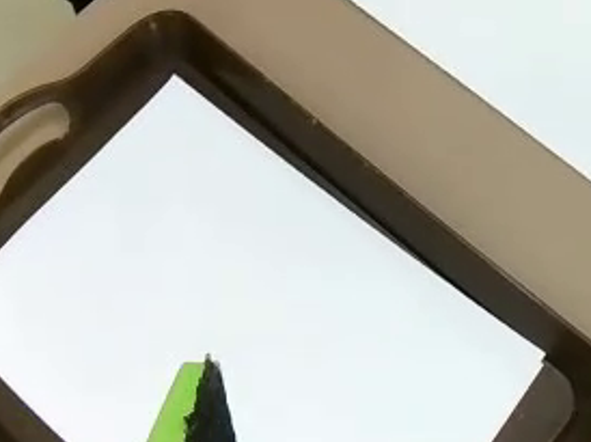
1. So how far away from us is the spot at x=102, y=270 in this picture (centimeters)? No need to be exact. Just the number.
47
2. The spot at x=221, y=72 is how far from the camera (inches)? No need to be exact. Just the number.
20
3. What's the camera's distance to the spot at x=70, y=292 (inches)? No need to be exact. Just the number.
18
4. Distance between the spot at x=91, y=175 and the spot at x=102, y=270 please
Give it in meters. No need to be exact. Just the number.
0.06
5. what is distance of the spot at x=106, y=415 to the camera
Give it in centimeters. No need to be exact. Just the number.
44
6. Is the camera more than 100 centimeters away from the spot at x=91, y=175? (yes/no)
no
